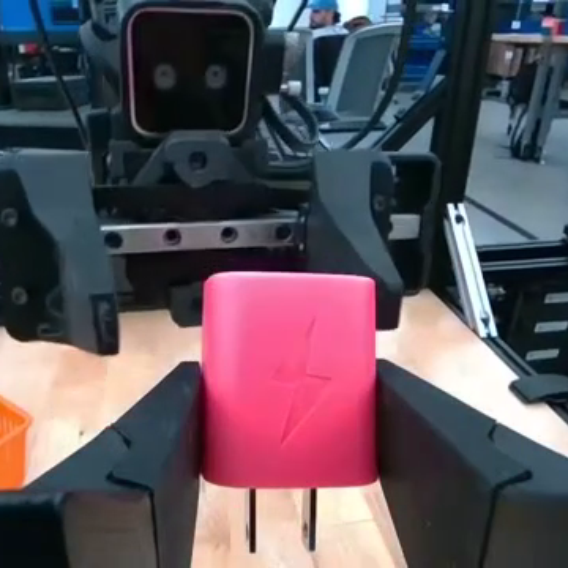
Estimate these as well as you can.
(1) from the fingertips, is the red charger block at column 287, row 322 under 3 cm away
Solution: Yes.
